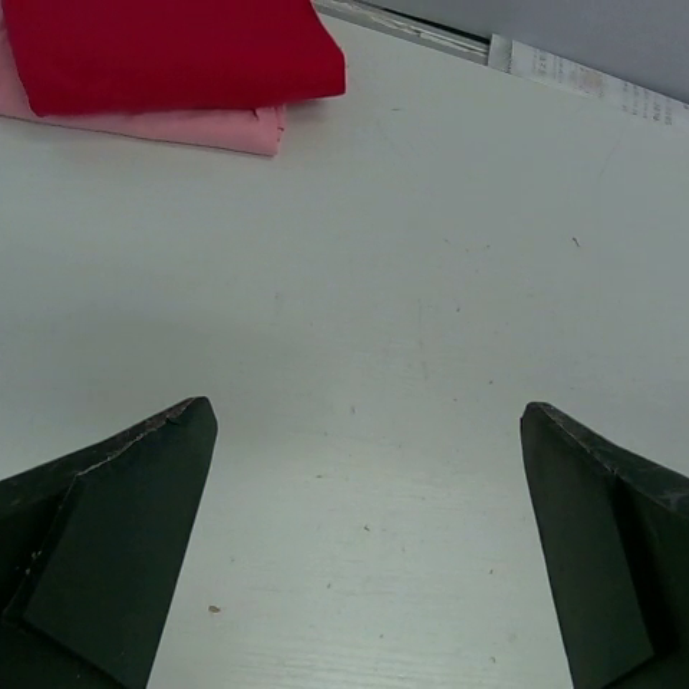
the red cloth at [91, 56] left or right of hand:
left
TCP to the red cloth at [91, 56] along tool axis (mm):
307
